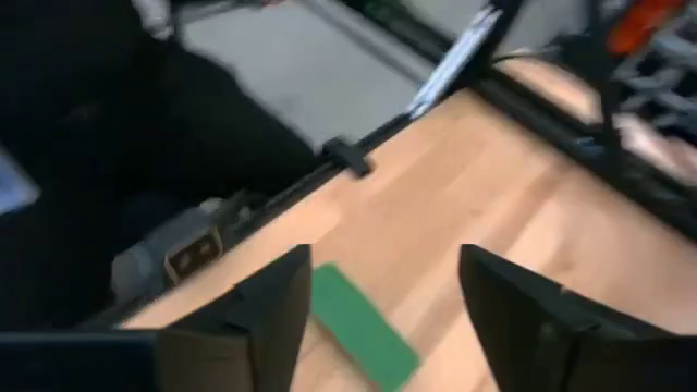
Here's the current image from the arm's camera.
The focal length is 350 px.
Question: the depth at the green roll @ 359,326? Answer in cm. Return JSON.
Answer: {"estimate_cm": 26.6}

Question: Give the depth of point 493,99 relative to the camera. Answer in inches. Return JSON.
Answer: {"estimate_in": 19.2}

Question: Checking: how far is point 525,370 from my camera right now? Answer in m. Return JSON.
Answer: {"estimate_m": 0.071}

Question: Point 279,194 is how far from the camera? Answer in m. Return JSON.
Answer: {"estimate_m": 0.356}

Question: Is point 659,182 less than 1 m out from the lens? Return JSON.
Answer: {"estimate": true}

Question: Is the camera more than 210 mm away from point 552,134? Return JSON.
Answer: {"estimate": true}

